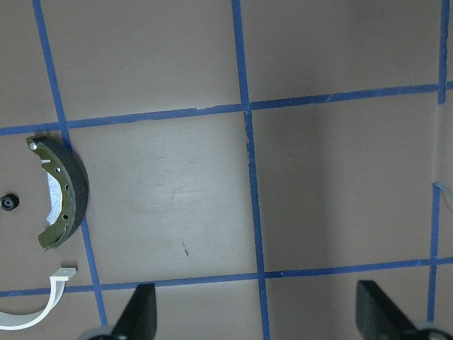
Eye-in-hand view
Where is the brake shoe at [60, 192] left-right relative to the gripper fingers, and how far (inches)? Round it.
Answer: left 9 in
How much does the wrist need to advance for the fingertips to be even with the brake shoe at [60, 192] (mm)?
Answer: about 274 mm
